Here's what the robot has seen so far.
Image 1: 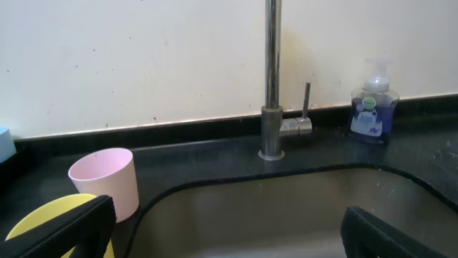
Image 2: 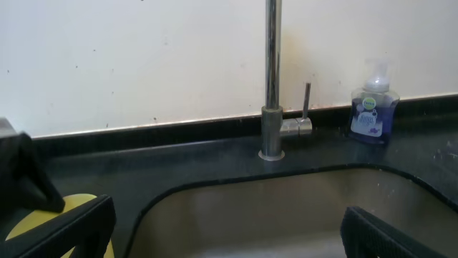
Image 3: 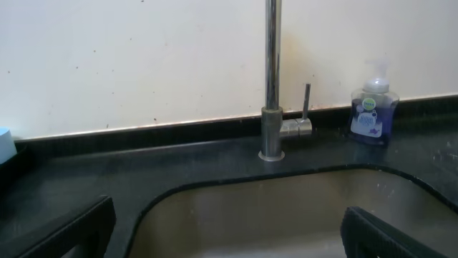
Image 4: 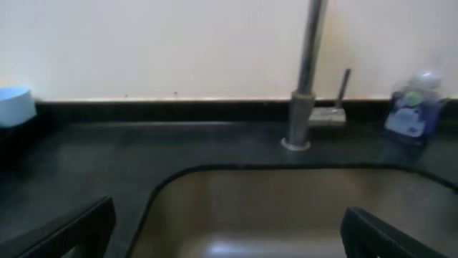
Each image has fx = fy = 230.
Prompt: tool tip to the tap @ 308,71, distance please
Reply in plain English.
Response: 36.6 centimetres away.

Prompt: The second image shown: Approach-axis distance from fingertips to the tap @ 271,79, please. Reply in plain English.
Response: Approx. 36.6 centimetres.

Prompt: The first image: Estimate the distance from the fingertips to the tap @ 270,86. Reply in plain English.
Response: About 38.4 centimetres straight-line.

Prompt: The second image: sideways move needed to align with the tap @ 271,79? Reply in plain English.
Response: 5.8 centimetres to the right to line up with the tap @ 271,79.

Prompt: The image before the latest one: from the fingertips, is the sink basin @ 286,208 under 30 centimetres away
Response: No.

